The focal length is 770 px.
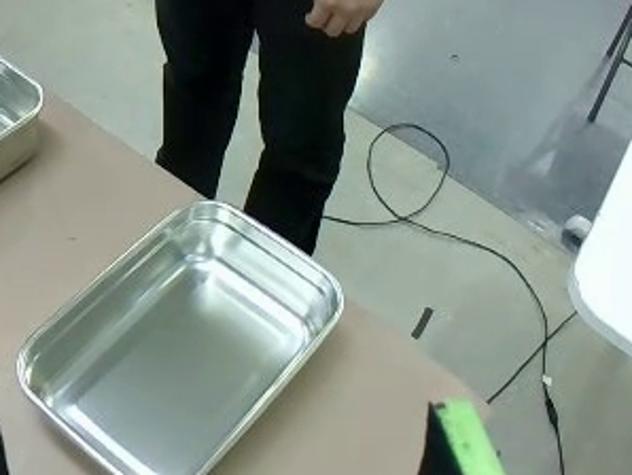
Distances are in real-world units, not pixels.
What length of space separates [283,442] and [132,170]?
24.3 centimetres

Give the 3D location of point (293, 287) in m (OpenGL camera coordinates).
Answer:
(-0.014, -0.033, -0.502)

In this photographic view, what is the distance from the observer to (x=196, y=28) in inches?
45.67

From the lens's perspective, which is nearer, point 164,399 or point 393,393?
point 164,399

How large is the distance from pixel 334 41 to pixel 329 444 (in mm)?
709

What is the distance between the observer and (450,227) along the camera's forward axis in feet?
6.052

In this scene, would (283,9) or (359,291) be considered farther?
(359,291)

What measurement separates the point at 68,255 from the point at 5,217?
0.060 meters

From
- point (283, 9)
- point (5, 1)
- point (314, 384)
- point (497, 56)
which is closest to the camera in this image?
point (314, 384)

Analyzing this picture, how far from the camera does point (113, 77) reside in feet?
6.416

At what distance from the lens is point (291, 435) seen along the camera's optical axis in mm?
472

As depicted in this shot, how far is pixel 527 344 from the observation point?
167.9cm

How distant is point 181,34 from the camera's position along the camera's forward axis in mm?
1184

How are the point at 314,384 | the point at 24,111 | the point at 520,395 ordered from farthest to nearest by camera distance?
the point at 520,395 → the point at 24,111 → the point at 314,384

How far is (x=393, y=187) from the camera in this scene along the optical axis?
6.192 ft

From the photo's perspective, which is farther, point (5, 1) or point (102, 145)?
point (5, 1)

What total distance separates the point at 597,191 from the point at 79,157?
1.761 metres

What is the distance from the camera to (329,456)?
468 millimetres

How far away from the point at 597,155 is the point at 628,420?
84.0 centimetres

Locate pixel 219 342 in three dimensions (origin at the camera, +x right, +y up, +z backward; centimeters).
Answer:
(-6.3, -7.0, -50.0)

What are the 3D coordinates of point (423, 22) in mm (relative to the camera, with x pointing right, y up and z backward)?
(354, 675, -2357)

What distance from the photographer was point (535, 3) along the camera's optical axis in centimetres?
258.7

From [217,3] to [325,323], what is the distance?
77.8cm
